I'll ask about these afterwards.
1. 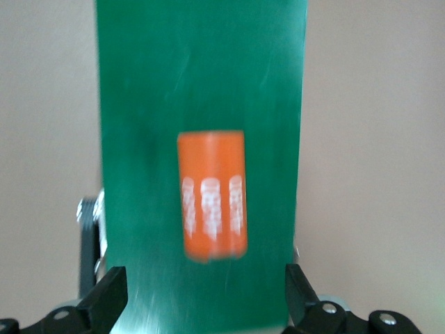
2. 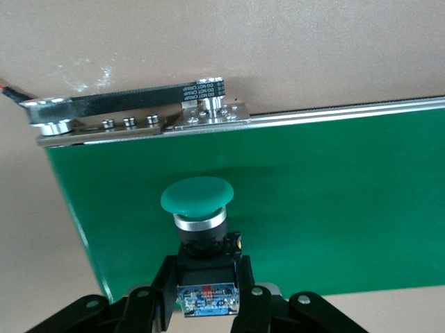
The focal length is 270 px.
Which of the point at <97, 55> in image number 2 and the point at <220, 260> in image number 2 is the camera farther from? The point at <97, 55> in image number 2
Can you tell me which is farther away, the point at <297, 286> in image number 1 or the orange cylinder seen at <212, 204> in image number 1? The orange cylinder seen at <212, 204> in image number 1
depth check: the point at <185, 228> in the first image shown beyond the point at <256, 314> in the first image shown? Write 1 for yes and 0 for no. 0
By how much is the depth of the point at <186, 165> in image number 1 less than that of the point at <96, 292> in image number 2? 128 mm
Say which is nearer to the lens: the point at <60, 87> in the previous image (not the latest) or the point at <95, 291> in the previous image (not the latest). The point at <95, 291> in the previous image (not the latest)
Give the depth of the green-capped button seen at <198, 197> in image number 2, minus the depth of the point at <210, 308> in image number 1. -85 mm
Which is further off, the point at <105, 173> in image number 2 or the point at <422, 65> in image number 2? The point at <422, 65> in image number 2
